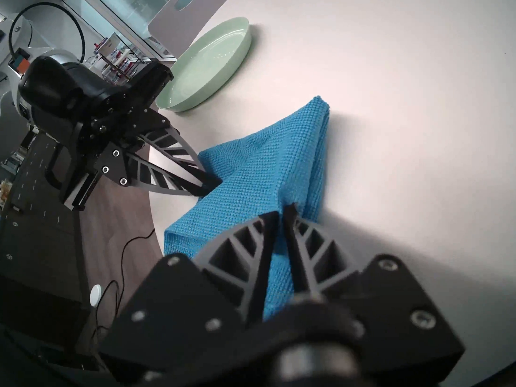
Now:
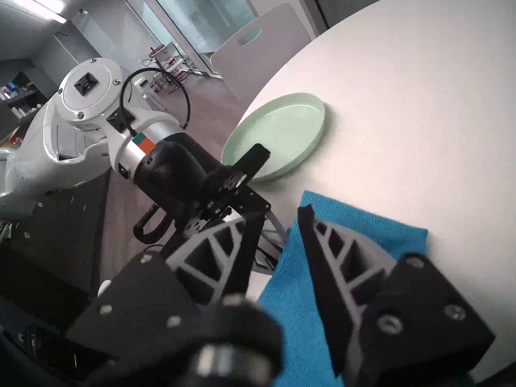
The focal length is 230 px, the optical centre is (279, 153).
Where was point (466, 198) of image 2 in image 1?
[384, 53]
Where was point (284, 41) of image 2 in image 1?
[222, 0]
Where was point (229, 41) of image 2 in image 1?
[165, 7]
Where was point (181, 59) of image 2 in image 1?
[128, 49]
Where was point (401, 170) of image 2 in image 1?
[320, 52]
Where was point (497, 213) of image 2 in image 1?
[419, 55]
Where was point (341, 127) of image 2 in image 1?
[266, 39]
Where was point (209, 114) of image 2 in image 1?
hidden
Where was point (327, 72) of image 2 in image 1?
[254, 3]
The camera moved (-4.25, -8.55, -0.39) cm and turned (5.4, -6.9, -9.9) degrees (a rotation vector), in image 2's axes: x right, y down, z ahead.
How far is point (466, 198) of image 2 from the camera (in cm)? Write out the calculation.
In image 1: (384, 53)
Lens distortion: too large to triangulate
Depth ≈ 17.6 cm
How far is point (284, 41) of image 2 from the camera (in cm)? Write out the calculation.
In image 1: (222, 0)
Lens distortion: too large to triangulate
Depth ≈ 101.5 cm
